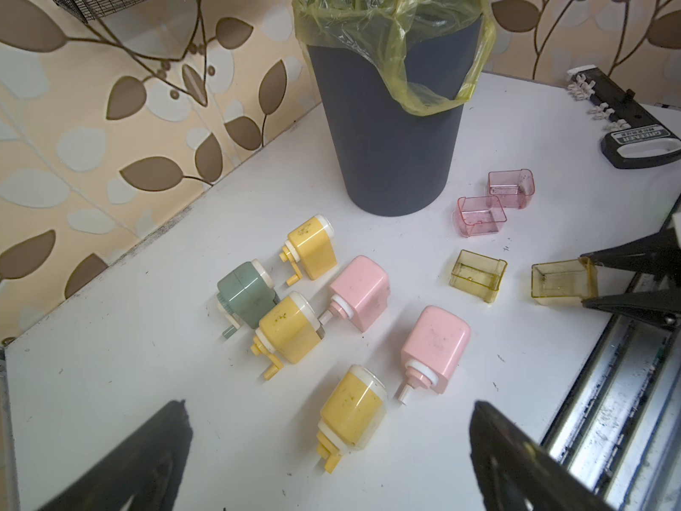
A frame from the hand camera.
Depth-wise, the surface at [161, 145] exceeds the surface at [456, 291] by 15.0 cm.
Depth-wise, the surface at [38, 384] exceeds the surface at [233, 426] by 8.4 cm.
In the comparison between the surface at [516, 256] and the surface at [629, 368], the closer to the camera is the surface at [629, 368].
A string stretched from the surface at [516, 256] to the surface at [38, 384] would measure 77.3 cm.
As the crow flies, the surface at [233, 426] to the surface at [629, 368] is 46.5 cm.
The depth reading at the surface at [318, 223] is 40.8 cm.
